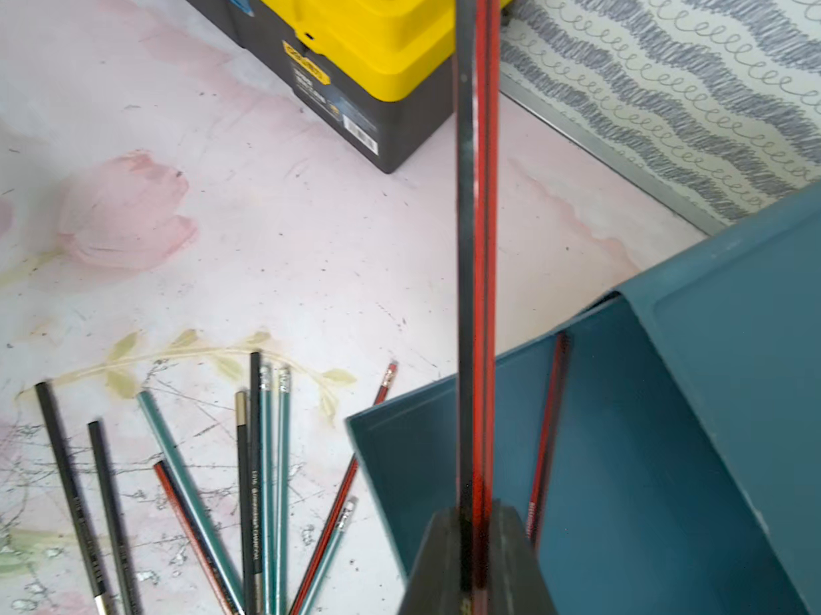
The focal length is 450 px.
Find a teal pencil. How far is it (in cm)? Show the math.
Location: (175, 463)
Opposite edges: (141, 392), (243, 607)
Apparent size = √((243 - 141)² + (607 - 392)²) = 238 px
True size ≈ 16.8 cm
Distance = focal length · true size / apparent size = 450 · 16.8 / 238 = 31.8 cm
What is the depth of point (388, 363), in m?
0.394
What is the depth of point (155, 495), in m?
0.334
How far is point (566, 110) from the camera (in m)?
0.526
